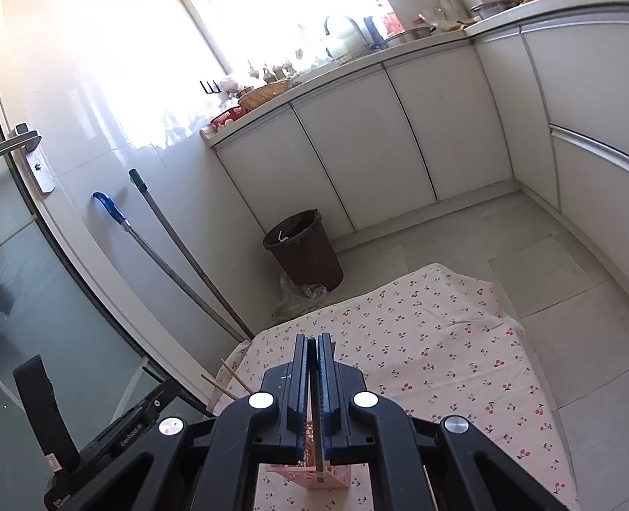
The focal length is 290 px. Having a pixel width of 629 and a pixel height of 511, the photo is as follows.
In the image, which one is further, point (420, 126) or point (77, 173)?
point (420, 126)

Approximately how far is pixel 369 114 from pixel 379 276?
0.653 m

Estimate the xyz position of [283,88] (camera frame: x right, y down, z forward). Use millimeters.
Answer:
(-138, -759, 1149)

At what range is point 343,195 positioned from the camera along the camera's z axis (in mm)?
1244

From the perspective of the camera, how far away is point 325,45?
1282 millimetres

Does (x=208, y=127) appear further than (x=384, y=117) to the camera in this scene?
Yes

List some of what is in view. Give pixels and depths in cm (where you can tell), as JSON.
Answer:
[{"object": "pink basket", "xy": [333, 479], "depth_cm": 28.4}, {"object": "frosted glass door", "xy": [13, 267]}]

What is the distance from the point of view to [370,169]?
1166 millimetres

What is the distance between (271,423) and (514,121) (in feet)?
4.043

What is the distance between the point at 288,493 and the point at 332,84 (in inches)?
48.50

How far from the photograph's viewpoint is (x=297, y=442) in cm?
6.2

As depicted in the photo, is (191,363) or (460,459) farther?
(191,363)

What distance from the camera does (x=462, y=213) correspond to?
119.9 cm

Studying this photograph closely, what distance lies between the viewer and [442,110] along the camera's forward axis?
0.980 meters

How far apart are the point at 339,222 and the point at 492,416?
43.19 inches

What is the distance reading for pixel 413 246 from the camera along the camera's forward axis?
1.180m

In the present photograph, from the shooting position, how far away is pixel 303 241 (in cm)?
106.9

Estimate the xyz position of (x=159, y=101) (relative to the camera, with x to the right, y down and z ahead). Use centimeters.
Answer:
(-61.4, -62.6, 91.5)
